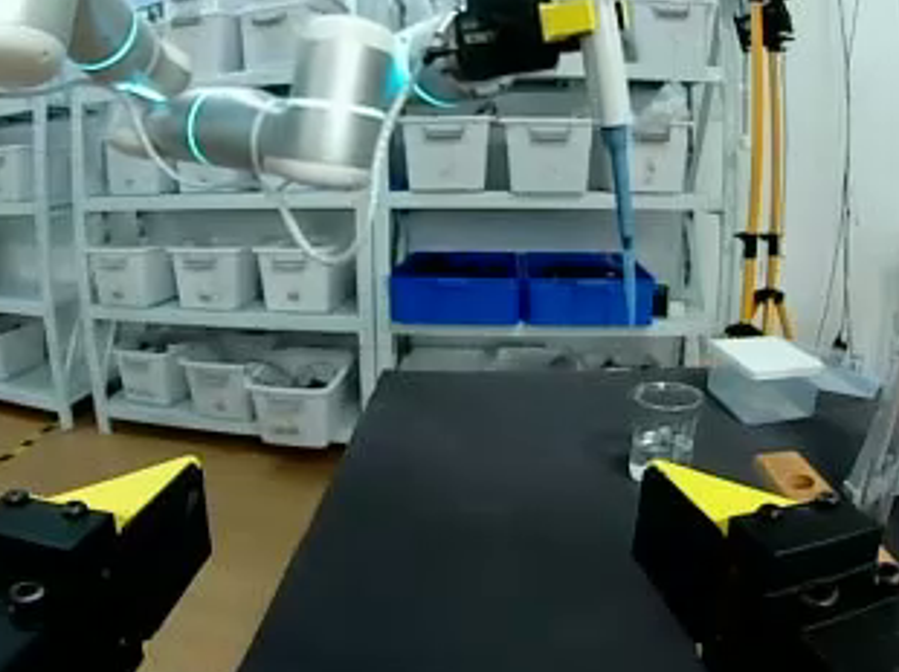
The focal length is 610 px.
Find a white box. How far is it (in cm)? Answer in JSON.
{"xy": [546, 149], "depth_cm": 181.1}
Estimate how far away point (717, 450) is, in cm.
55.6
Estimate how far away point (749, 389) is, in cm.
60.8
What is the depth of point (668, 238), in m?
2.370
